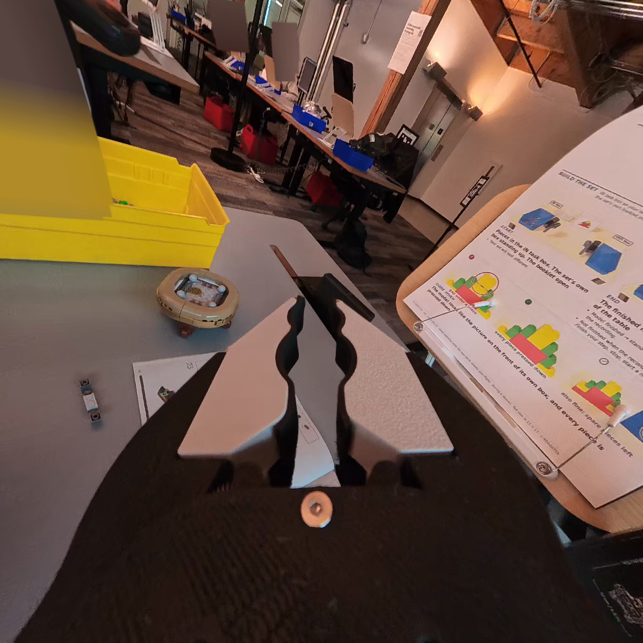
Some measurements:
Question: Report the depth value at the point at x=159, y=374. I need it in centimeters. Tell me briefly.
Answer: About 31.1 centimeters from the camera.

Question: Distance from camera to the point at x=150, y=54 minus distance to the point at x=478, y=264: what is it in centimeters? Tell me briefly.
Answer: Something like 93.1 centimeters.

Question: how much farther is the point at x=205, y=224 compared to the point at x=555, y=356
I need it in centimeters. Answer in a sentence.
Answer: The point at x=205, y=224 is farther by 11.7 centimeters.

